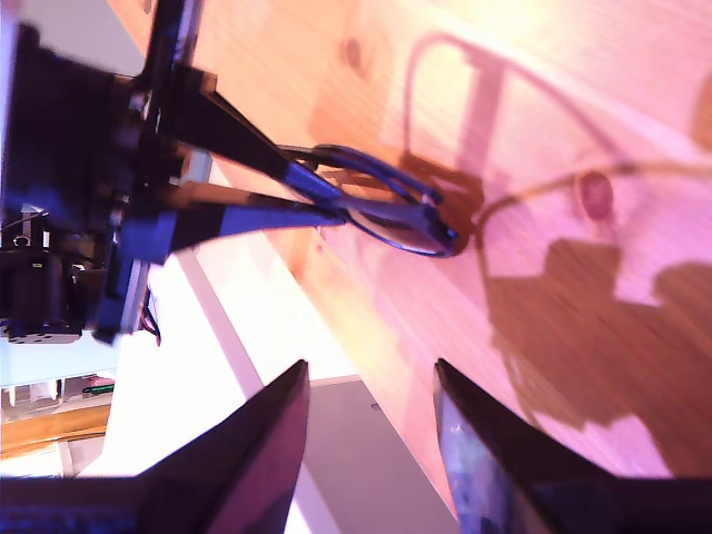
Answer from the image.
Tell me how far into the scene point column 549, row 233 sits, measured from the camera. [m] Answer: 0.18
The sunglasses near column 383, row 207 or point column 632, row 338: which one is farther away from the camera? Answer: sunglasses near column 383, row 207
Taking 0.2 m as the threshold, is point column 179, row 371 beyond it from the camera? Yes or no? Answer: yes
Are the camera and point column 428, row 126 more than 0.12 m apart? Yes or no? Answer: yes
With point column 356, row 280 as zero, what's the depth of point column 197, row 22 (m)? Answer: -0.07
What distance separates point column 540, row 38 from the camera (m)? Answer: 0.18
